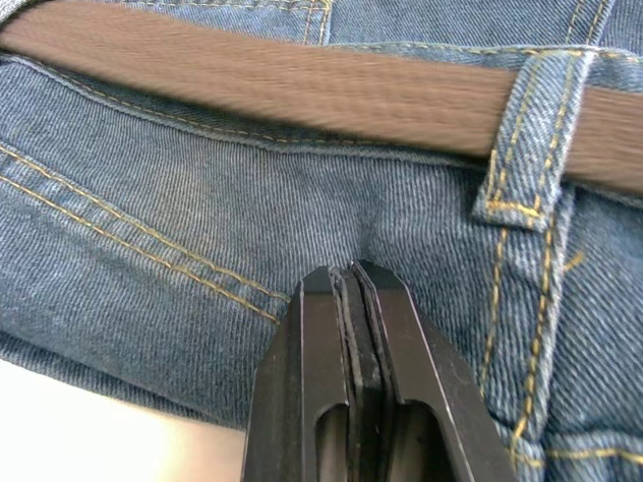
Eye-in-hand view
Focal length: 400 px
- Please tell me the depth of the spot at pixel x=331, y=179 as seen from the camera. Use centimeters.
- About 10.3cm
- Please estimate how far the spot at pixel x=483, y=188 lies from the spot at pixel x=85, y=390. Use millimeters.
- About 108mm
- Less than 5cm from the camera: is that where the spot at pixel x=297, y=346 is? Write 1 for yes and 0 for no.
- 0
